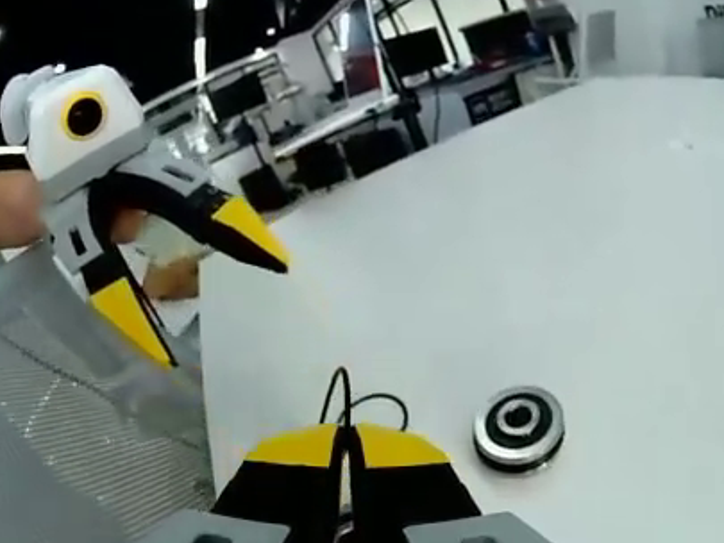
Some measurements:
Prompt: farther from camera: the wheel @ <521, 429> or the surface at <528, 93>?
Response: The surface at <528, 93>

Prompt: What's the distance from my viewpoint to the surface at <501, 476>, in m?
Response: 0.147 metres

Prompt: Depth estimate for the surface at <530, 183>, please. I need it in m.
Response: 0.408 metres

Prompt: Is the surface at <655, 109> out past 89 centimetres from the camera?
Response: No

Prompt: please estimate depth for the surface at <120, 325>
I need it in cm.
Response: 14.4 centimetres

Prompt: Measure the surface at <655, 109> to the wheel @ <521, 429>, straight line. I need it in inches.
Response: 25.8 inches

